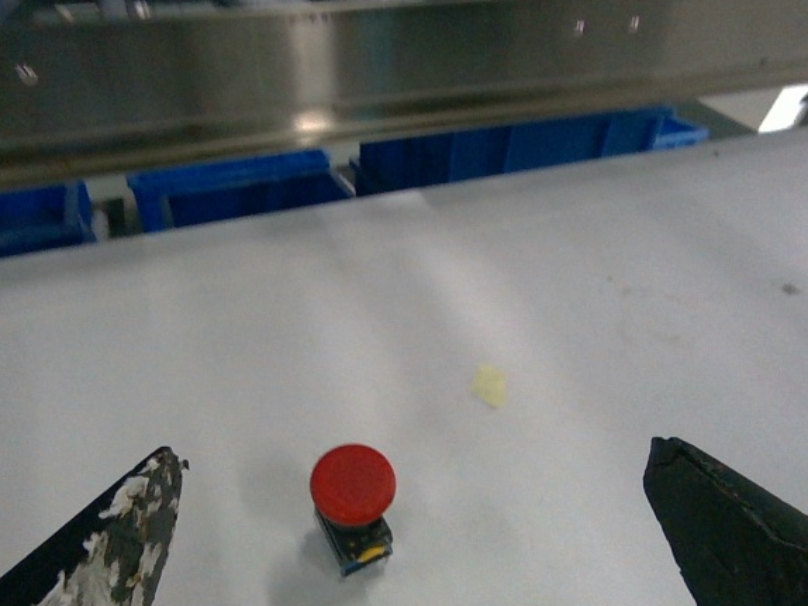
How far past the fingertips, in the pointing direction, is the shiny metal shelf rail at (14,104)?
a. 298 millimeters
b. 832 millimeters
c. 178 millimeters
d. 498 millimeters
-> a
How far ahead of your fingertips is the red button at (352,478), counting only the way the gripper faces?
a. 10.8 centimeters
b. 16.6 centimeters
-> a
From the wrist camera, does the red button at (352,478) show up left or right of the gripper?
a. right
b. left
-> b
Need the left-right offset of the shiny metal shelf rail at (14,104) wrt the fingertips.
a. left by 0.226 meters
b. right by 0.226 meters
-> a
